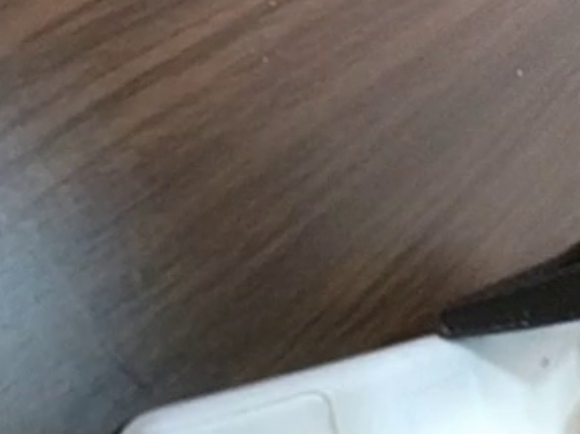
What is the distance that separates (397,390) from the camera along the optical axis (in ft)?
0.372

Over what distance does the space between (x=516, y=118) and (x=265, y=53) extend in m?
0.084

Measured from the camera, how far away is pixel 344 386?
0.108 m

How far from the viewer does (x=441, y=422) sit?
117 mm

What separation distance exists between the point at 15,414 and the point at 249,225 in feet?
0.184

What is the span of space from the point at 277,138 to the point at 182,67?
24 millimetres

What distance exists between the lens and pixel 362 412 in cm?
10.8

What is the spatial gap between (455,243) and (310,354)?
5.1cm

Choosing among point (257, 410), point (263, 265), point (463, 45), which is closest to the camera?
point (257, 410)

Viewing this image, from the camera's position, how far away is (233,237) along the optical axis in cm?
12.7

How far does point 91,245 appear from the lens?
11.1cm

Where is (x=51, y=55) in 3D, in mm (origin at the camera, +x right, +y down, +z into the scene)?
(-43, -30, 116)

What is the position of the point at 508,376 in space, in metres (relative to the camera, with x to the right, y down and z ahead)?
(0.044, 0.032, 0.129)

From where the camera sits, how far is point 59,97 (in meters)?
0.115

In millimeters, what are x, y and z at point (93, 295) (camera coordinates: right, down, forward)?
(-33, 13, 109)

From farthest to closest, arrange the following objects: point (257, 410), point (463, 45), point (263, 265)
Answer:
point (463, 45)
point (263, 265)
point (257, 410)

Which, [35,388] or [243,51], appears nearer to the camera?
[35,388]

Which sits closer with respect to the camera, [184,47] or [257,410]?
[257,410]

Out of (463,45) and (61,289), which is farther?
(463,45)

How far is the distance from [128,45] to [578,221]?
0.140 m

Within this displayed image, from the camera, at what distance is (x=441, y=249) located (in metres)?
0.156

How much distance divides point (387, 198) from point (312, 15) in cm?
4.6

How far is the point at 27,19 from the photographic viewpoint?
0.115 meters
